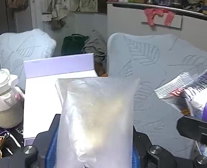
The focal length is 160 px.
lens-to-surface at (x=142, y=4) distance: 138 cm.
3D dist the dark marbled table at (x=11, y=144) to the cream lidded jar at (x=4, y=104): 11 cm.
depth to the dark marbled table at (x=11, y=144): 36 cm.
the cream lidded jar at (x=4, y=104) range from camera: 36 cm.
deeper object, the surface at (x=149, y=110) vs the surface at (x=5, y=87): The surface at (x=149, y=110).
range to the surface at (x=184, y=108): 14 cm.
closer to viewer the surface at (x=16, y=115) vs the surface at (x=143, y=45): The surface at (x=16, y=115).
